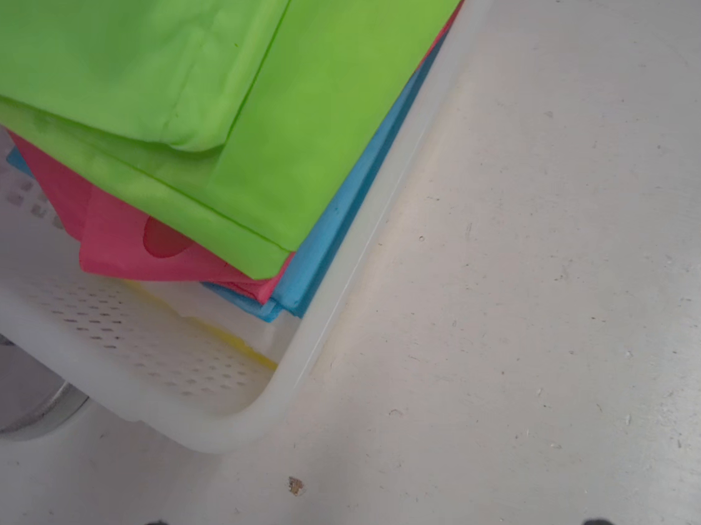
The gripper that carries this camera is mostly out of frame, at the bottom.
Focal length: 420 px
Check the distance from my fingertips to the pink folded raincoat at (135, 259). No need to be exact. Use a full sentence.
The separation between the fingertips and the pink folded raincoat at (135, 259) measures 14 cm.
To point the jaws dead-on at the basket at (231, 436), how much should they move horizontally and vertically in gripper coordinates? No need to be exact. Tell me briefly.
Move 4 cm to the left and 5 cm down.
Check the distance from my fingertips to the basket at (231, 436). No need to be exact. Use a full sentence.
The separation between the fingertips and the basket at (231, 436) measures 9 cm.
